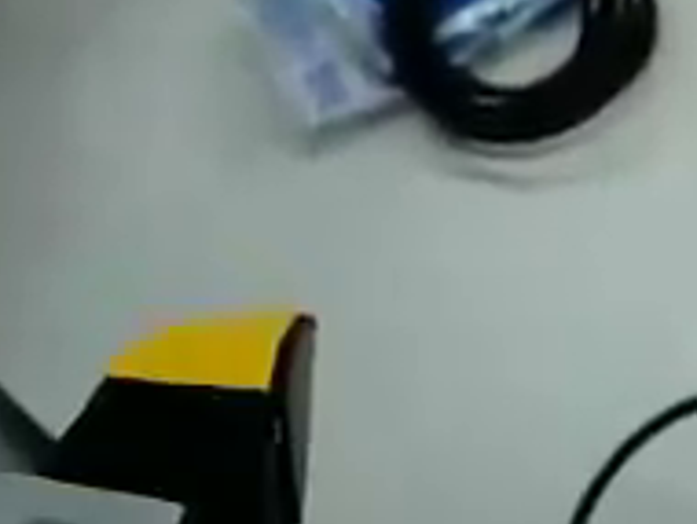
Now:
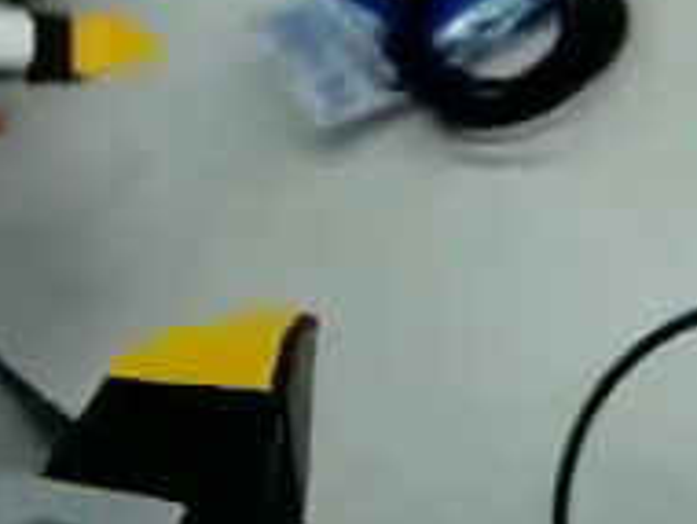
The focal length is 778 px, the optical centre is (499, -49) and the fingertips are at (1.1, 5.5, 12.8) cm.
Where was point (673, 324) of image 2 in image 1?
[685, 404]
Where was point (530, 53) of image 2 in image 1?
[545, 57]
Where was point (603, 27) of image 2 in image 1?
[630, 38]
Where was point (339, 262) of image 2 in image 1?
[334, 273]
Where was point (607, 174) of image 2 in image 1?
[625, 196]
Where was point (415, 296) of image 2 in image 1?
[414, 327]
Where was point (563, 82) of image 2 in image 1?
[582, 101]
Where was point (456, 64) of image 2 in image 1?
[461, 63]
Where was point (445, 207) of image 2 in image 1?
[447, 223]
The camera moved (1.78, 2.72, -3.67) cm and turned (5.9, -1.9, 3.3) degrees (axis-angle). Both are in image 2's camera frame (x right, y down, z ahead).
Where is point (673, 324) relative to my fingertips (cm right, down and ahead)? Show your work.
In image 1: (685, 404)
Lens distortion: too large to triangulate
Estimated depth ≈ 21.8 cm
Right of the camera ≈ 5.4 cm
Down from the camera ≈ 11.6 cm
From the fingertips = (right, down, depth) - fingertips = (5.4, 11.6, 21.8) - (1.1, 5.5, 12.8) = (4.3, 6.1, 9.0) cm
Would the fingertips close on that exact spot? no
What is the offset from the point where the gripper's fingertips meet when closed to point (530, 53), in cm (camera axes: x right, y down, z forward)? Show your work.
In image 1: (545, 57)
Lens distortion: small
Corrected for the turn = (545, 57) rotated by (-5.9, 1.9, -3.3) degrees = (581, 137)
Shift in y = 137 - 53 = 84 px
Pixels from centre = 137 - (-49) = 186 px
Depth = (focal length × move down - pixels from centre × move ahead) / shift = (778 × 2.72 - 186 × (-3.67)) / 84 = (2116.16 - (-682.62)) / 84 = 2798.78 / 84 = 33.3 cm
Right of the camera = (x - centre x) × depth / focal length = (530 - 499) × 33.3 / 778 = 1.3 cm
Down from the camera = (y - centre y) × depth / focal length = (53 - (-49)) × 33.3 / 778 = 4.4 cm
From the fingertips = (right, down, depth) - fingertips = (1.3, 4.4, 33.3) - (1.1, 5.5, 12.8) = (0.2, -1.1, 20.5) cm
Would the fingertips close on that exact spot? no
